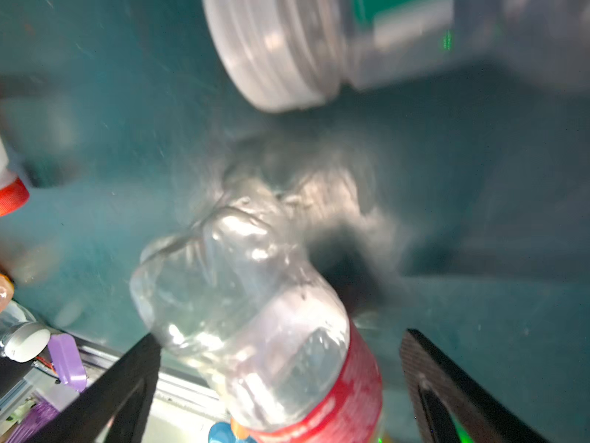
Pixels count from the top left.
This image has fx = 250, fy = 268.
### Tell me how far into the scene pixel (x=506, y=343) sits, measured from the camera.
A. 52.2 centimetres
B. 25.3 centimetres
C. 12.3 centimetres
C

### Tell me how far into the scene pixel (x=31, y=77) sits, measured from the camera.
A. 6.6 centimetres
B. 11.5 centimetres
B

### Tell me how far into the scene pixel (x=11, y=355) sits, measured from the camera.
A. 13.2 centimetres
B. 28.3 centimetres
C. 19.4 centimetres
B

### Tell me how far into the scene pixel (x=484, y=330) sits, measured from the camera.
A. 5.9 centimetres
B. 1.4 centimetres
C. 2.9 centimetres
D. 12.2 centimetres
D

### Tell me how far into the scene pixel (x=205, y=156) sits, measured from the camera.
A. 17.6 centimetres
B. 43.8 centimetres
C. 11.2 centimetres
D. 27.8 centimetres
C

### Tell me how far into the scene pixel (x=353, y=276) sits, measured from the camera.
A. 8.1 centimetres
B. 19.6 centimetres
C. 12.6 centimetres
C

